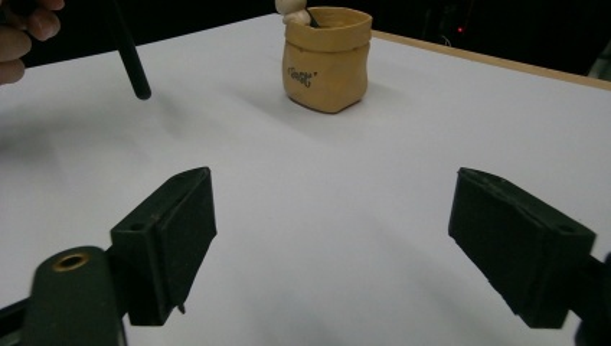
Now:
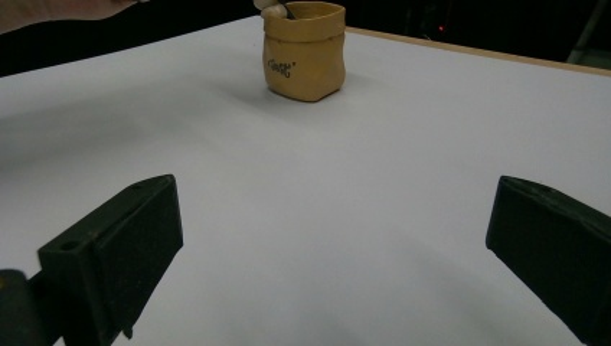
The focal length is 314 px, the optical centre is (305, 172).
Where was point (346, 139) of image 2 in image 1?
[367, 156]
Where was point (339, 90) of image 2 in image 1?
[360, 101]
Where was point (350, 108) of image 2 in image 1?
[371, 122]
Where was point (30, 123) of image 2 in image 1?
[46, 122]
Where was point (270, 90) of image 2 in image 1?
[288, 97]
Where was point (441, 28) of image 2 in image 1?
[460, 29]
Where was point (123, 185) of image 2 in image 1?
[136, 196]
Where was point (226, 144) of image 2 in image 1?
[243, 156]
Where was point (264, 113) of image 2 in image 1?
[282, 122]
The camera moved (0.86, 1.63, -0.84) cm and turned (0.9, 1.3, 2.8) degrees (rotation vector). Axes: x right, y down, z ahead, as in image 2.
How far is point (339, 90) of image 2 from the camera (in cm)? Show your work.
Match in image 1: (360, 101)
Lens distortion: small
Without the rotation = (360, 101) rotated by (-0.9, -1.3, -2.8) degrees = (349, 104)
Parallax in y = 104 - 90 = 14 px
Pixels from centre = 104 - 172 = -68 px
Depth = (focal length * move down - pixels from centre * move ahead) / parallax = (314 * 1.63 - (-68) * (-0.84)) / 14 = (511.82 - 57.12) / 14 = 454.7 / 14 = 32.5 cm
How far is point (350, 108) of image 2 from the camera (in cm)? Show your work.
Match in image 1: (371, 122)
Lens distortion: small
Without the rotation = (371, 122) rotated by (-0.9, -1.3, -2.8) degrees = (361, 124)
Parallax in y = 124 - 108 = 16 px
Pixels from centre = 124 - 172 = -48 px
Depth = (focal length * move down - pixels from centre * move ahead) / parallax = (314 * 1.63 - (-48) * (-0.84)) / 16 = (511.82 - 40.32) / 16 = 471.5 / 16 = 29.5 cm
